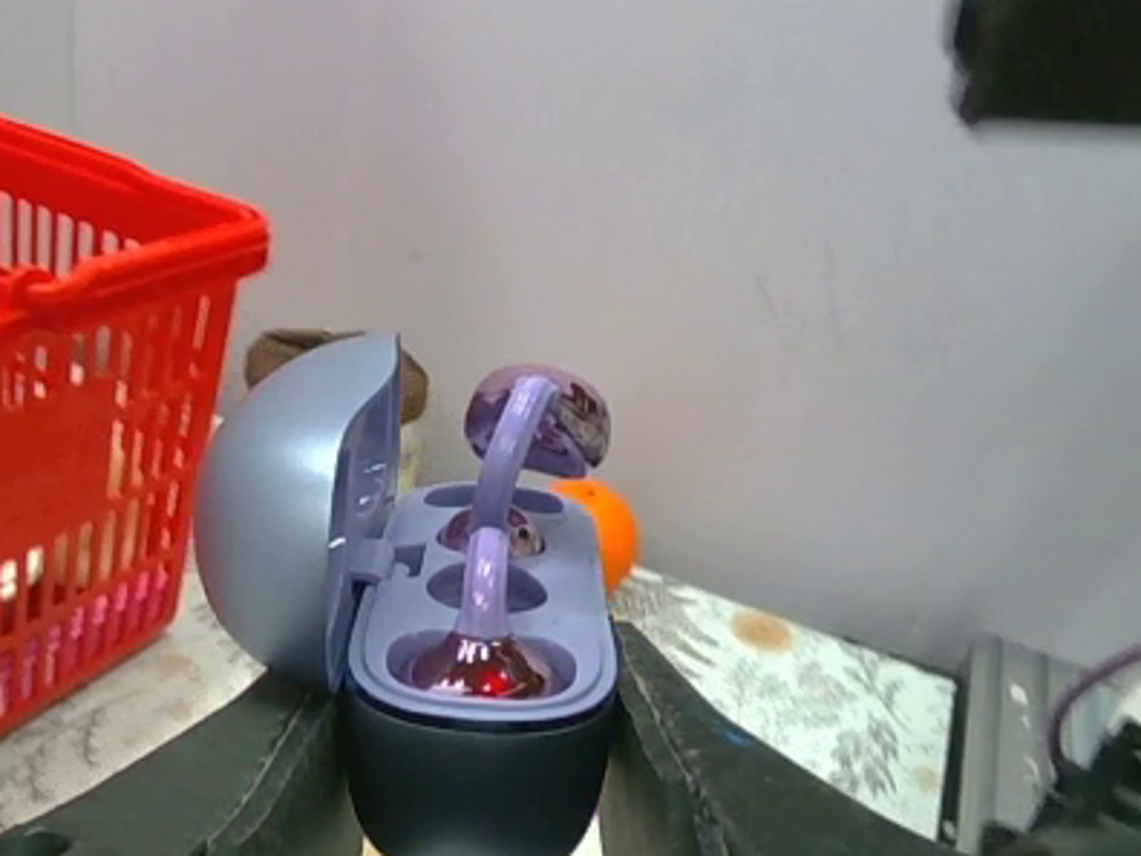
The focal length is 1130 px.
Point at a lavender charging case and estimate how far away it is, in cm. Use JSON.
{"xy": [332, 580], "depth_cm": 10.5}
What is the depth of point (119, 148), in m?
0.86
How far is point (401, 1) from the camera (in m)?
0.73
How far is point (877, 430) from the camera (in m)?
0.72
